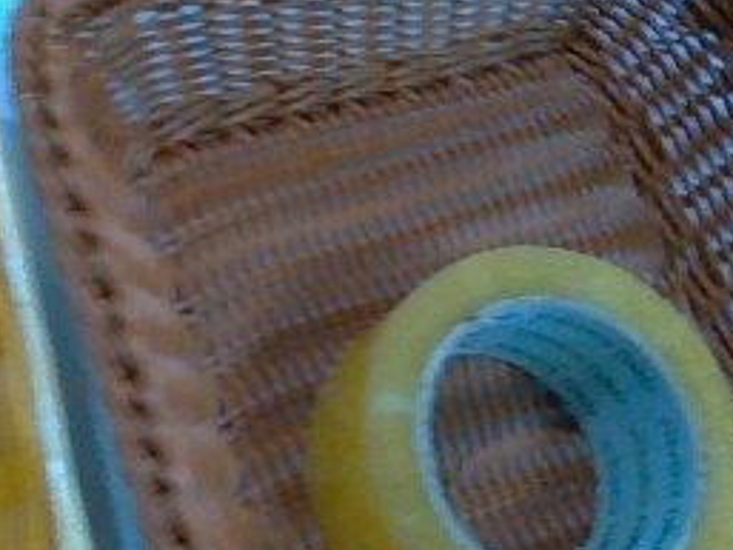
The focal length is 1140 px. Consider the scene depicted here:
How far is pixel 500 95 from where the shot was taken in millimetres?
401

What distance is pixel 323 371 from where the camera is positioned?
34.2 centimetres

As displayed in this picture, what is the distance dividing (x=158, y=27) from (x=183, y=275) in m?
0.073

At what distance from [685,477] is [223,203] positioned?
0.153 meters

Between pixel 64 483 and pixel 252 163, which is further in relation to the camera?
pixel 252 163

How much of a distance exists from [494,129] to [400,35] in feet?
0.155

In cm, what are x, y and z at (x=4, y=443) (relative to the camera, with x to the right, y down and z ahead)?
(-8.8, 4.1, 26.7)

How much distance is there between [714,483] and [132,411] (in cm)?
15.4

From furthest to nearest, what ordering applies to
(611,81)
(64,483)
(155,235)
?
(611,81) > (155,235) > (64,483)

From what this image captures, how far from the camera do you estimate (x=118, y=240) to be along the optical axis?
0.966 feet

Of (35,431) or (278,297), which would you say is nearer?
(35,431)

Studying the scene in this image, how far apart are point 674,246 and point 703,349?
0.266ft

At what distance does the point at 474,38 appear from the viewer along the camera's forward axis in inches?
15.53

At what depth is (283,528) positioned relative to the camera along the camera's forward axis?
31.7 cm

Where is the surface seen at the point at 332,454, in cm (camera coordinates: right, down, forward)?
(-1.0, 4.8, 30.2)

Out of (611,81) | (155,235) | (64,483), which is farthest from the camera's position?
(611,81)

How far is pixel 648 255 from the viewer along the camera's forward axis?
398mm

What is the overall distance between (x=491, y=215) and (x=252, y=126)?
8.4 cm

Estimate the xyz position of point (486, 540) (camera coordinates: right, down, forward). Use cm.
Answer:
(3.4, 7.7, 33.8)

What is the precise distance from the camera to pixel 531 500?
34.9cm

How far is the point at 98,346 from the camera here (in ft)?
0.867

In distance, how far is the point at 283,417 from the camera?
0.331 meters

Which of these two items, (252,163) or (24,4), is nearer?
(24,4)
